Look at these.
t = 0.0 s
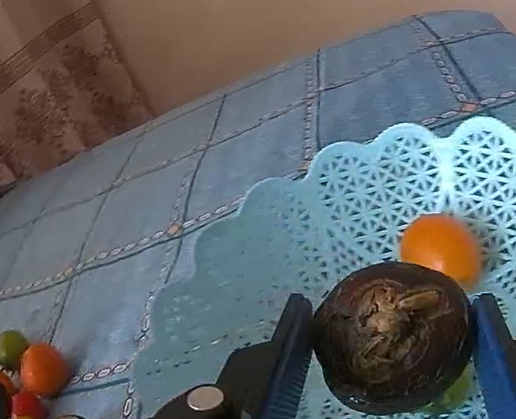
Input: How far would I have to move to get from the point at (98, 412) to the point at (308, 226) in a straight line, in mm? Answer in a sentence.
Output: The distance is about 186 mm.
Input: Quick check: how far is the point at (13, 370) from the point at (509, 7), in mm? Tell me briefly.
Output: Just about 1263 mm.
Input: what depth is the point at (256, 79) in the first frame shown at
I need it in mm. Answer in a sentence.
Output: That's 592 mm.
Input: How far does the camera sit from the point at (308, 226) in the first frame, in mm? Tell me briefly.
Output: Somewhere near 258 mm.
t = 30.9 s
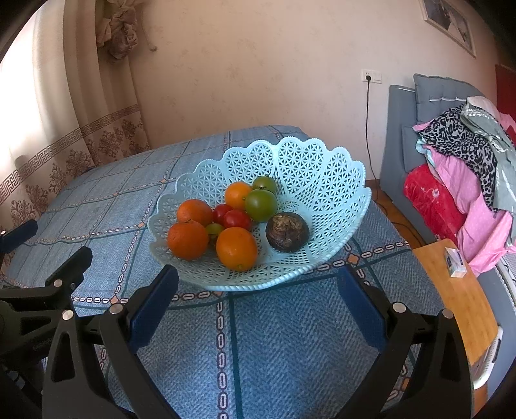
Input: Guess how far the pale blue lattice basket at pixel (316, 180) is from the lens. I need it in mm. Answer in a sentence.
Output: The depth is 227 mm.
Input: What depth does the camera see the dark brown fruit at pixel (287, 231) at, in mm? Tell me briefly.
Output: About 172 mm.
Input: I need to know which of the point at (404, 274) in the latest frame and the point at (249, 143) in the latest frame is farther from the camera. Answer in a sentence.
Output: The more distant is the point at (249, 143) in the latest frame.
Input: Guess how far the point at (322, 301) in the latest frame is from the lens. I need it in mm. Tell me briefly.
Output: Depth: 140 mm.
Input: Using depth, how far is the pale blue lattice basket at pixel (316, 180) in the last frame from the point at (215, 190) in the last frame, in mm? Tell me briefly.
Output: Close to 130 mm.
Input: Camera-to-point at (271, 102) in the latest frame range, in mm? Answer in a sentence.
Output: That's 1073 mm.
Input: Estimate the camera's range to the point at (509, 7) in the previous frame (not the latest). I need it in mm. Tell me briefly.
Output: Somewhere near 1027 mm.
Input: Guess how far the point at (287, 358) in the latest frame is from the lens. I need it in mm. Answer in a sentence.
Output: It's about 108 mm away.
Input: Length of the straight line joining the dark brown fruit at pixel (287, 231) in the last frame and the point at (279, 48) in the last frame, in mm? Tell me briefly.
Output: Looks like 1206 mm.
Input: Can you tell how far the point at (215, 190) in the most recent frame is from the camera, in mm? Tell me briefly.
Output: Looks like 262 mm.
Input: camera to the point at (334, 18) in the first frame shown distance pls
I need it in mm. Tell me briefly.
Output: Roughly 1134 mm from the viewpoint.
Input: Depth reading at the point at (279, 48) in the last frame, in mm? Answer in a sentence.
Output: That's 865 mm.
